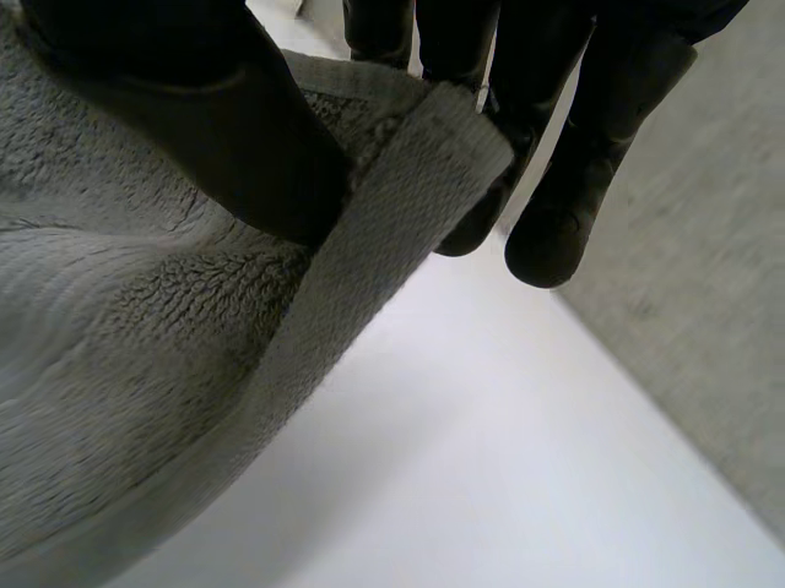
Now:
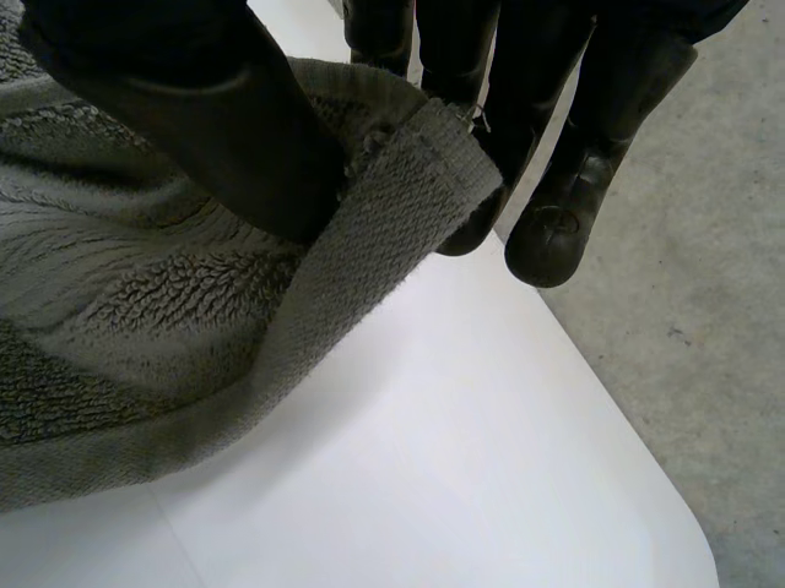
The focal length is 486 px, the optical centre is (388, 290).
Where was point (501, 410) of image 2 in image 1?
[605, 540]
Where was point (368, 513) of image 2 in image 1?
out of view
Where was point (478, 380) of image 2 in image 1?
[578, 508]
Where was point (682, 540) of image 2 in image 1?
out of view
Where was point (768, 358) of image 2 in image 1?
out of view
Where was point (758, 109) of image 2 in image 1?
out of view
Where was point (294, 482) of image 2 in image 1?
out of view
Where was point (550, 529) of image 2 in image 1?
out of view
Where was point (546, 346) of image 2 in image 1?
[655, 454]
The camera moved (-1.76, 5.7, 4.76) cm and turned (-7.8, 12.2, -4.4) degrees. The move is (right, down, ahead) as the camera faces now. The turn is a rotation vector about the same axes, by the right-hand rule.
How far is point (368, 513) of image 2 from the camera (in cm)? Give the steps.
In image 1: out of view, so can't triangulate
Depth by eye ≈ 23.4 cm
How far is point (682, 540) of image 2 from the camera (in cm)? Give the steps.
In image 1: out of view, so can't triangulate
Depth by eye ≈ 51.3 cm
